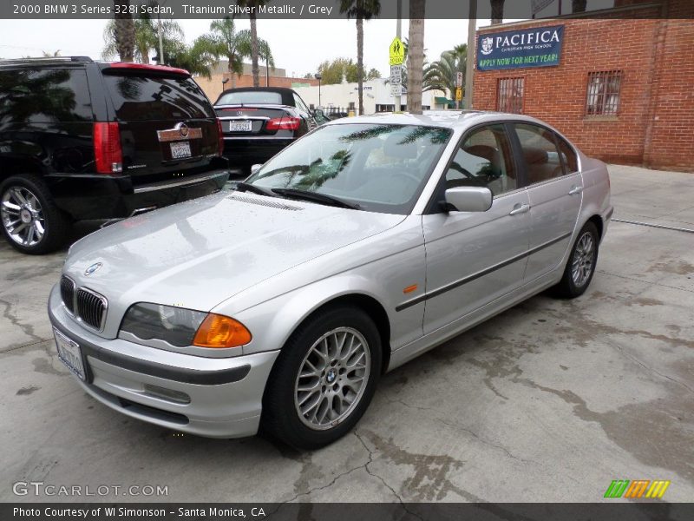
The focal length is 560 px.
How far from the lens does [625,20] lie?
43.3 ft

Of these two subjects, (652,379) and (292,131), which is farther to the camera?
(292,131)

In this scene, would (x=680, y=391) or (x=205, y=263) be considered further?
(x=680, y=391)

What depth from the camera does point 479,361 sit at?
12.2 ft

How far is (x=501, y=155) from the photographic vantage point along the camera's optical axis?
3.90 metres

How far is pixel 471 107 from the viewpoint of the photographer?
1578 centimetres

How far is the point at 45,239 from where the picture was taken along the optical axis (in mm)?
5680

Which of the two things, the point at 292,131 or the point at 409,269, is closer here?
the point at 409,269

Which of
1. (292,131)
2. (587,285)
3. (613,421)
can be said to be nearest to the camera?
(613,421)

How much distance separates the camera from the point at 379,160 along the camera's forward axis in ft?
11.8

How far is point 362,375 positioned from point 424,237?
821 millimetres

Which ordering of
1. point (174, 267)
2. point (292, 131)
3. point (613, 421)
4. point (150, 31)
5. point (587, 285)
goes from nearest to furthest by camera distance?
point (174, 267) < point (613, 421) < point (587, 285) < point (292, 131) < point (150, 31)

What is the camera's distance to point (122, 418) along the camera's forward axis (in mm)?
3021

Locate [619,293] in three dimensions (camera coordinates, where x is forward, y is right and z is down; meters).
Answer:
(5.09, 2.46, 0.29)

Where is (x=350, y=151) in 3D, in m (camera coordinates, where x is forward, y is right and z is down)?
(3.76, 0.03, -0.73)

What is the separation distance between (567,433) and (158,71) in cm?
507

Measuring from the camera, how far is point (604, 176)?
5070 millimetres

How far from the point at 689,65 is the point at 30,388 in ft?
45.4

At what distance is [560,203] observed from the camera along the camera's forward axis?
169 inches

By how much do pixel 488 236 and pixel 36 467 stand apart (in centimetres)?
274

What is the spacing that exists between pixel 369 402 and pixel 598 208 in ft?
9.80

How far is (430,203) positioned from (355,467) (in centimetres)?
148

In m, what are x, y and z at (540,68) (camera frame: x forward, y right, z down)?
(14.71, 5.04, -5.01)
